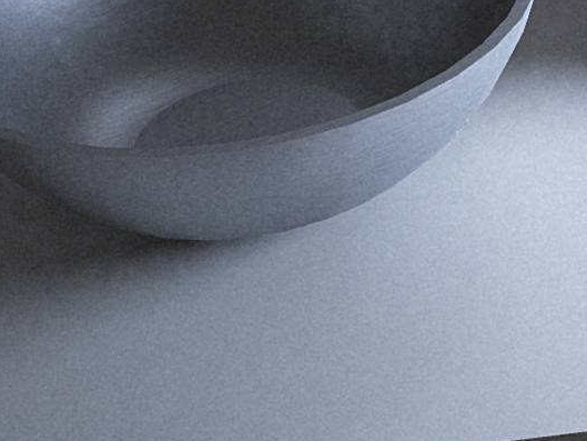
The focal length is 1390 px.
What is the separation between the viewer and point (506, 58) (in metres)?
0.289

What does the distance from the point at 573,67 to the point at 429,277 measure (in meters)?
0.090

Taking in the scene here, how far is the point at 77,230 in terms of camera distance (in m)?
0.325

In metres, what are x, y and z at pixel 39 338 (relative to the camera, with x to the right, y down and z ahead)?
(-0.054, 0.025, 0.296)

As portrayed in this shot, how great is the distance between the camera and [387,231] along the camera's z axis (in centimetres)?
31.1

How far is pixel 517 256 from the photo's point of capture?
29.9 centimetres

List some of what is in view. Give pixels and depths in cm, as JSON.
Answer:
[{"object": "bowl", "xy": [212, 86], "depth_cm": 36.2}]

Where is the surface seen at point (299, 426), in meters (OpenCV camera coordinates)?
(0.001, 0.039, 0.266)

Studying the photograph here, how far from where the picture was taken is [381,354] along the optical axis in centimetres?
27.9

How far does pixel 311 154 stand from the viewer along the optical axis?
26.2 centimetres

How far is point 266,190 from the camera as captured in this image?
26.9 centimetres

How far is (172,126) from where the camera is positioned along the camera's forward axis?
13.74 inches

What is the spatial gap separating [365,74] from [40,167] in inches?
4.35
